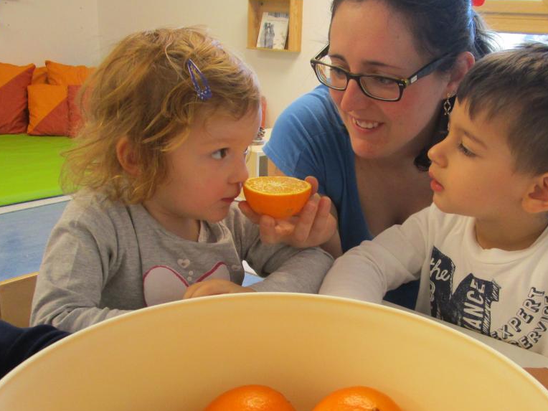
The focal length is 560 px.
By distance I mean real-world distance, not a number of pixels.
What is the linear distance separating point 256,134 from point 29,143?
13.2 ft

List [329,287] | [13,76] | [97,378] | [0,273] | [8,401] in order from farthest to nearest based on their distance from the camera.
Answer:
[13,76], [0,273], [329,287], [97,378], [8,401]

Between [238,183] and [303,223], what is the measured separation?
0.48 ft

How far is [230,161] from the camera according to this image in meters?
0.98

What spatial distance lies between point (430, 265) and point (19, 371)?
2.70ft

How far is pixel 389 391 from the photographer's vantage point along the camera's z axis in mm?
522

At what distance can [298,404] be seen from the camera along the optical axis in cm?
56

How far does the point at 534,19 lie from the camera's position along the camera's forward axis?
402 cm

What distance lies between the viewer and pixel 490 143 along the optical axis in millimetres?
912

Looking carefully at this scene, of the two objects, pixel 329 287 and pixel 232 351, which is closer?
pixel 232 351

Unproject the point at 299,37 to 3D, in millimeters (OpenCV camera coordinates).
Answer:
(209, -1321, 4479)

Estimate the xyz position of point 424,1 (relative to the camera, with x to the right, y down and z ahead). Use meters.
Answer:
(0.28, -0.38, 1.05)

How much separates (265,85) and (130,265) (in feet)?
13.1

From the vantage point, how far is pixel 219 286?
0.84 m

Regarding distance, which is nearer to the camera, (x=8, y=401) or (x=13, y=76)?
(x=8, y=401)

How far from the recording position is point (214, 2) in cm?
503

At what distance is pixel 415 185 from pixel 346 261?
433mm

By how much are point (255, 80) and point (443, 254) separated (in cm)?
48

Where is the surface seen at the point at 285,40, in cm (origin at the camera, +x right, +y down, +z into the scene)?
(10, -132, 455)

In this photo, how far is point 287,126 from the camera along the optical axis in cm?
134

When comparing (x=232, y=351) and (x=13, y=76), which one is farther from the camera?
(x=13, y=76)

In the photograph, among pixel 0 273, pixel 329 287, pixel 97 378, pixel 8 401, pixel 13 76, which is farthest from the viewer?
pixel 13 76

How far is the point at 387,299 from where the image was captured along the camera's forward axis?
1.25 m
